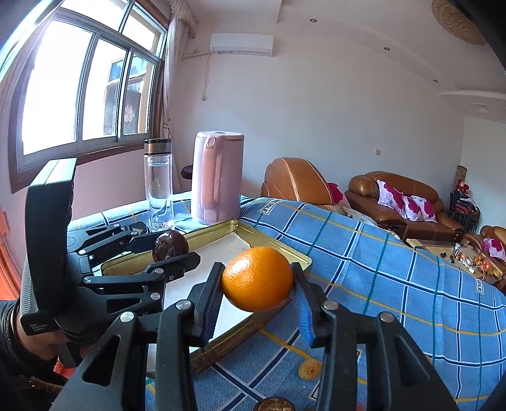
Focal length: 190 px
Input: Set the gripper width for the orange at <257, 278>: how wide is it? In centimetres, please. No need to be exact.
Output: 4 cm, roughly.
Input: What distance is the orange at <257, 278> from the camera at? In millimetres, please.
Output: 90 mm or so.
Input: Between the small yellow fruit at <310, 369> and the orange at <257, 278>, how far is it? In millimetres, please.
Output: ~160 mm
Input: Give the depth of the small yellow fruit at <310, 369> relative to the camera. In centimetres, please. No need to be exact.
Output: Estimated at 16 cm.
